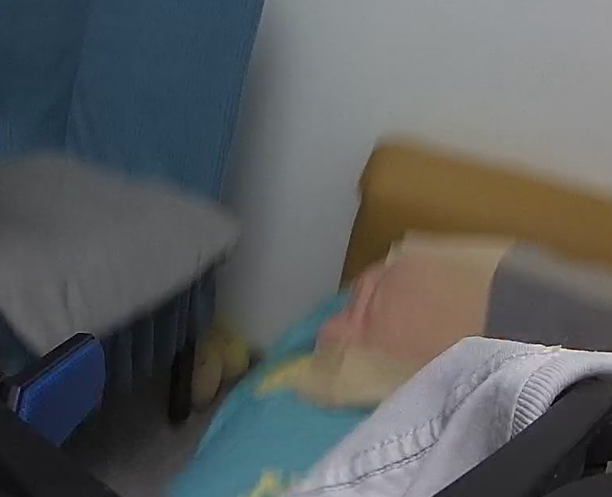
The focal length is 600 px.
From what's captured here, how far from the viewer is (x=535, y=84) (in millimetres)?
858

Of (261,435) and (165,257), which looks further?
(165,257)

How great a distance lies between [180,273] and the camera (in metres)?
0.732

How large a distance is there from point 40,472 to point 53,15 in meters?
1.125

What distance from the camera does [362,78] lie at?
0.962 meters

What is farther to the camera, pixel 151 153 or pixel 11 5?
pixel 11 5

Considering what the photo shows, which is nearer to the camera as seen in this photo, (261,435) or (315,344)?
(261,435)

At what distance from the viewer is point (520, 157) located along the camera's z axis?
0.897 metres

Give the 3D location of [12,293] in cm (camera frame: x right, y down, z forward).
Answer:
(-29.3, 5.0, 54.2)

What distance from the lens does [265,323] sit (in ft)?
3.798

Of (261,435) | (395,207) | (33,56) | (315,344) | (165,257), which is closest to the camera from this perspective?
(261,435)

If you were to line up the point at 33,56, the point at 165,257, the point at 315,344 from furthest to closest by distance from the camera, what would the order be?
the point at 33,56, the point at 165,257, the point at 315,344

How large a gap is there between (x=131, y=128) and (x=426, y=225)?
482mm

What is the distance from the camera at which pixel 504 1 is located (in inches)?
33.08

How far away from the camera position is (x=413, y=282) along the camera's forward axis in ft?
1.893

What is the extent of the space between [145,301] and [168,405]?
0.409 meters

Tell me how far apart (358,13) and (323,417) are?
70.2 cm

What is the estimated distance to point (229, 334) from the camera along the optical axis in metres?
1.151

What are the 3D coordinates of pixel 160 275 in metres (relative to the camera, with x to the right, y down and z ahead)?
(-0.174, 0.033, 0.701)

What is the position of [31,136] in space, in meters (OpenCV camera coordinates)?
(-0.492, -0.195, 0.971)

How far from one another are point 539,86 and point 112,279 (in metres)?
0.685

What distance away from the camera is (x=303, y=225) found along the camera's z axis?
42.18 inches

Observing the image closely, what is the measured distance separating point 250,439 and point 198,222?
1.269ft
